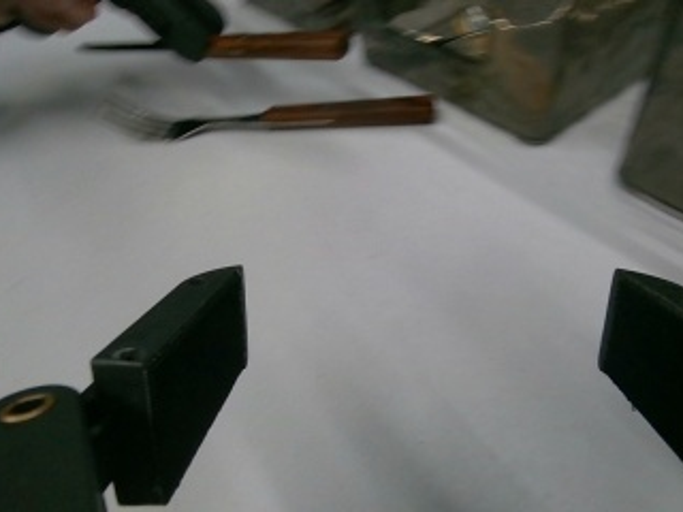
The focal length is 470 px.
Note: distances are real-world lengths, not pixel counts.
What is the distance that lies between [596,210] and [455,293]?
0.240 ft

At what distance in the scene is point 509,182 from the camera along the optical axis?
20.8 centimetres

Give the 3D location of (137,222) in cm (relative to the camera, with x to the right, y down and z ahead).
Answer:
(-10.1, -1.7, 24.0)

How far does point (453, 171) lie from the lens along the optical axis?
0.219m

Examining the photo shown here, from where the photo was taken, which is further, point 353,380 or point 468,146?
point 468,146

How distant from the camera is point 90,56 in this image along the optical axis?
40.3 centimetres

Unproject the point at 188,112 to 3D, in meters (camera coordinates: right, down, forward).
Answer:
(-0.098, -0.093, 0.309)

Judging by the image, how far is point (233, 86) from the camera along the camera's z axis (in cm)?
32.0

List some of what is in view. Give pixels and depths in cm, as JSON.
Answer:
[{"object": "held knife", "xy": [278, 43], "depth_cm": 23.4}, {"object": "fork", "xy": [289, 116], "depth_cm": 26.6}]

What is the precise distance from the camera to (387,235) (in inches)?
7.90

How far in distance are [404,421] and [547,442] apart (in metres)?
0.043

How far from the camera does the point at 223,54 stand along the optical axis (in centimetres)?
25.3

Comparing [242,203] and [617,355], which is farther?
[242,203]

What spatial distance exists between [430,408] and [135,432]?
0.102 meters

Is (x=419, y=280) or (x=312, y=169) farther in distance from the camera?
(x=312, y=169)

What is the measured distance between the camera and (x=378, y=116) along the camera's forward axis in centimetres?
25.4

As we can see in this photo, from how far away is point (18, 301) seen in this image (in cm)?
21.9

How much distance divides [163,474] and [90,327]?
0.153 m
